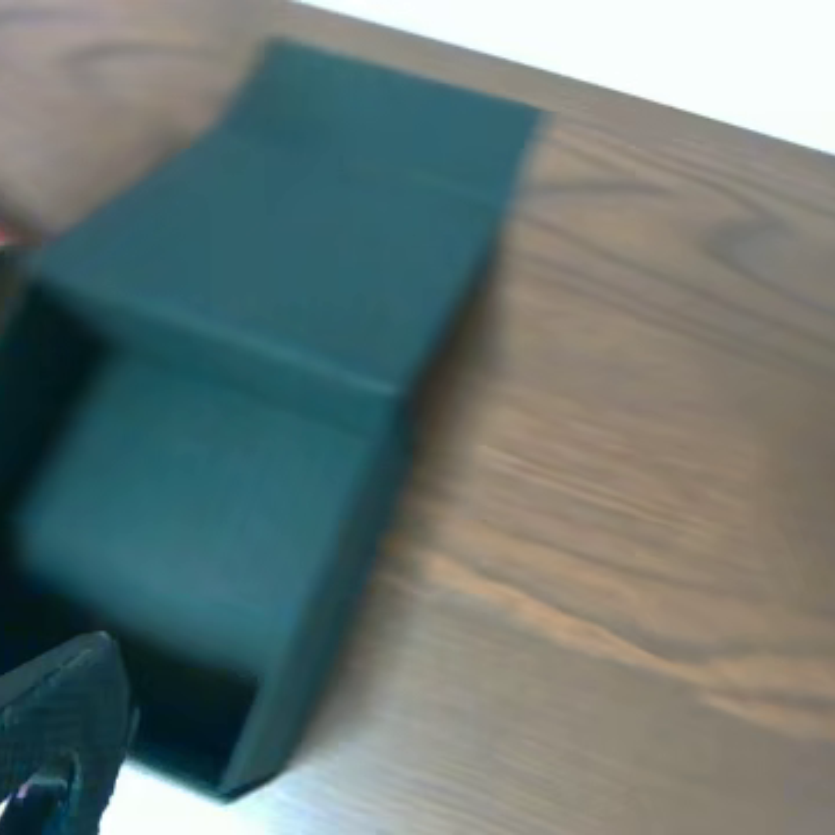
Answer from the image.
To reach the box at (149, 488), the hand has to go left.
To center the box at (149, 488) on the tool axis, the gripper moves 18.2 cm to the left and 13.6 cm down.
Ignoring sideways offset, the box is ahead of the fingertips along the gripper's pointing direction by 28.2 cm.
